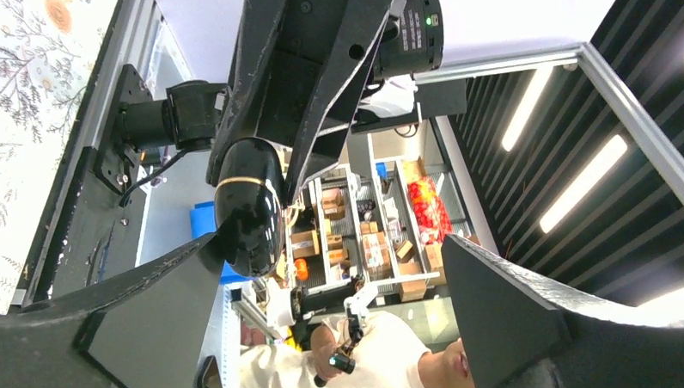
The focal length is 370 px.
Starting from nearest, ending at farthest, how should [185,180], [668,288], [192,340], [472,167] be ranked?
[192,340] → [185,180] → [668,288] → [472,167]

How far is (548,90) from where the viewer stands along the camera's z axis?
122.29 inches

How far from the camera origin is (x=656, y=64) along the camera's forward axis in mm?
2029

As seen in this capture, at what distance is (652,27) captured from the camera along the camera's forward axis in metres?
2.034

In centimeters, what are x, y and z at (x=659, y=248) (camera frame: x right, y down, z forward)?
(195.5, 33.3, 227.9)

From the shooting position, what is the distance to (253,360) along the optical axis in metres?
0.999

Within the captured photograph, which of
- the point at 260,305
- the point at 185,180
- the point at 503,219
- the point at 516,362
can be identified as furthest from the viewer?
the point at 503,219

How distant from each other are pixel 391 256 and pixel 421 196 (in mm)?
785

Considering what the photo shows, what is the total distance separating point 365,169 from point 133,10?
797 mm

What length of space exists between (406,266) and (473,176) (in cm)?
143.5

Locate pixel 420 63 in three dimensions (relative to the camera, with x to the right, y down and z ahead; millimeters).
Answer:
(58, -96, 272)

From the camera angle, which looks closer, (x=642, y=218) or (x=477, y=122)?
(x=642, y=218)

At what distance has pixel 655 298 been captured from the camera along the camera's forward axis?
7.838 ft

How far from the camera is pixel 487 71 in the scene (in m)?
0.909

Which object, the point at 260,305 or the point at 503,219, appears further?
the point at 503,219

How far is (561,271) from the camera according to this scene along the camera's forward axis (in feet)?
10.810

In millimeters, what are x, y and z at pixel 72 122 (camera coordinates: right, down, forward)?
(-298, -79, 400)

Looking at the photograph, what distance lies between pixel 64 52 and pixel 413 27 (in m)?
0.391

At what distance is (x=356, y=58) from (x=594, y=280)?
3447 mm

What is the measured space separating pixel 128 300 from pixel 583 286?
367.4 centimetres

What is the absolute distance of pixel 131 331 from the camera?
0.079 m

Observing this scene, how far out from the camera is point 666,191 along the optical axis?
7.044 feet

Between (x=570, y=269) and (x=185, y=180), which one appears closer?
(x=185, y=180)
